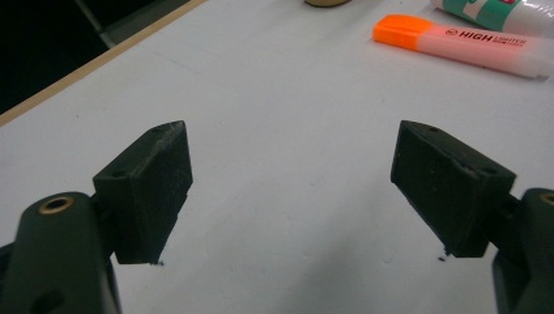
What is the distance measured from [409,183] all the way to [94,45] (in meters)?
1.681

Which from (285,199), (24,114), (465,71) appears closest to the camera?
(285,199)

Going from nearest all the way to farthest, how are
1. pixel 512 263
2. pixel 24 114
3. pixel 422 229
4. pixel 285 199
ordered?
pixel 512 263 < pixel 422 229 < pixel 285 199 < pixel 24 114

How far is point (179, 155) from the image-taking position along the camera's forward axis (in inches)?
3.90

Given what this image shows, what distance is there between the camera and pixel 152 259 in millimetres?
77

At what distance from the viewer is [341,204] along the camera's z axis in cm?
14.9

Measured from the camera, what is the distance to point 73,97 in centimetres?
31.1

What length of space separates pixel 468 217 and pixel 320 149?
0.108 metres

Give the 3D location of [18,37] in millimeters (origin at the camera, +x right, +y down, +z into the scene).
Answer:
(-1111, -517, 1216)

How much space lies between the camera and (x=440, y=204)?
8.2 cm

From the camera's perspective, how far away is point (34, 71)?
130.3 centimetres

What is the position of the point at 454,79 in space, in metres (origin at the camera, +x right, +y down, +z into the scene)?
(0.119, -0.052, 0.187)

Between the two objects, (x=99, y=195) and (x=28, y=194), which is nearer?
(x=99, y=195)

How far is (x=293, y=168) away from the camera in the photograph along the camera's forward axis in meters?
0.172

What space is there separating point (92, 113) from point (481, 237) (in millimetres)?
318

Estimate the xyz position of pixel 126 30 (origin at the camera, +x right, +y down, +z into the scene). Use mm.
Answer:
(-776, -652, 1452)

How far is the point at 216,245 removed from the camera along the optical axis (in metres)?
0.152

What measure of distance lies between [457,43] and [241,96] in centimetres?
16.0

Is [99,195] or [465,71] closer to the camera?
[99,195]

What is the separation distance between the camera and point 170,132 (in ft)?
0.318

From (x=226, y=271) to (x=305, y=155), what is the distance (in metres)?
0.081

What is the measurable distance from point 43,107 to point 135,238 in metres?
0.333

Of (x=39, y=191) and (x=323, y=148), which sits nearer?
(x=323, y=148)
